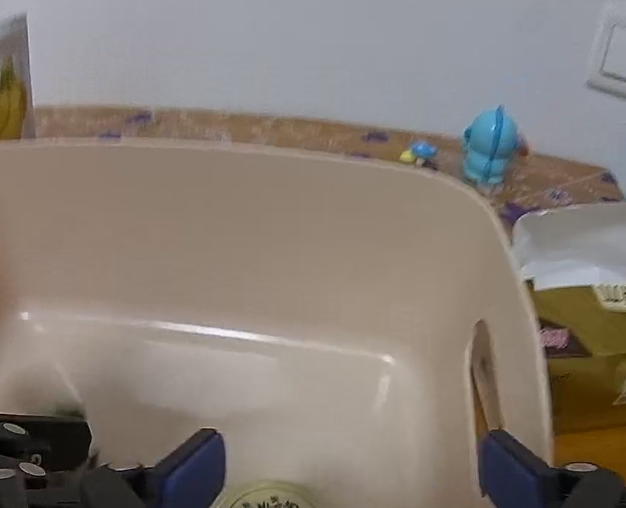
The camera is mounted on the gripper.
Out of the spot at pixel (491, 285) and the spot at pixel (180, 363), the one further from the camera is the spot at pixel (180, 363).
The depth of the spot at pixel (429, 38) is 51.4 centimeters.
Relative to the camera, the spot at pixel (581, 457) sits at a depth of 26.8 centimeters.
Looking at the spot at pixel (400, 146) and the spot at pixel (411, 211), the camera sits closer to the spot at pixel (411, 211).
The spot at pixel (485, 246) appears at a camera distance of 23.3 centimeters.
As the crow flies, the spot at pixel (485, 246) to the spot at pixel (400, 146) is 32.6 centimeters.
